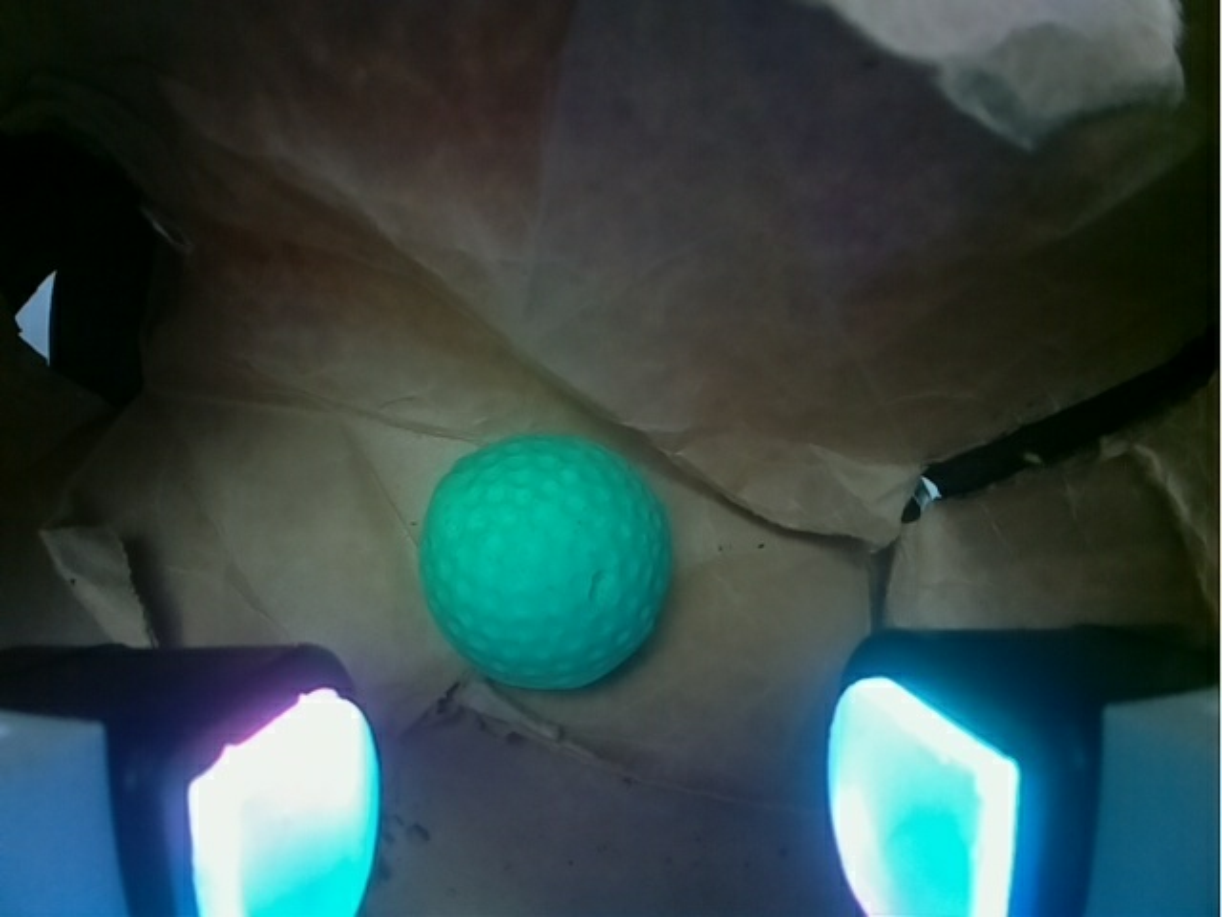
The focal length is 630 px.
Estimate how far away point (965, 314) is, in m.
0.070
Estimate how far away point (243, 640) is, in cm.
10.1
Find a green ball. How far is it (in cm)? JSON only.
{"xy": [545, 545], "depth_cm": 8.3}
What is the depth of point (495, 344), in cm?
11.6
